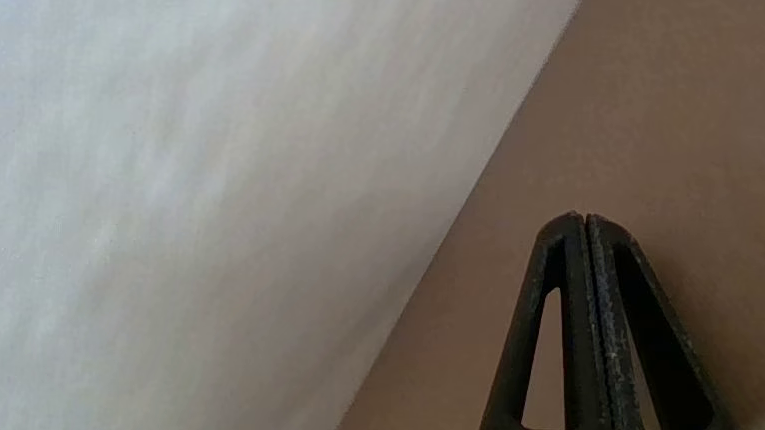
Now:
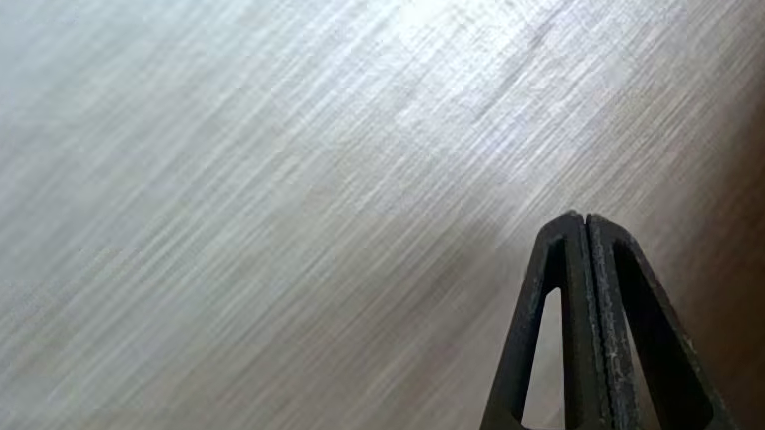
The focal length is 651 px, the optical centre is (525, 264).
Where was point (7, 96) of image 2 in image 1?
out of view
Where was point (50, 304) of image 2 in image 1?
out of view
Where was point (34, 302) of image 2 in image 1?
out of view
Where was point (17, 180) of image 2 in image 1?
out of view
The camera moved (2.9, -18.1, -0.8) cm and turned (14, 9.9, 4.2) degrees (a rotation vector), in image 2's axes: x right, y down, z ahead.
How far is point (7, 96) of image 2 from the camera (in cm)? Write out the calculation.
Same point in image 1: out of view, so can't triangulate
Depth by eye ≈ 11.2 cm
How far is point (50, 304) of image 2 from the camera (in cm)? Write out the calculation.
Same point in image 1: out of view, so can't triangulate
Depth by eye ≈ 11.7 cm
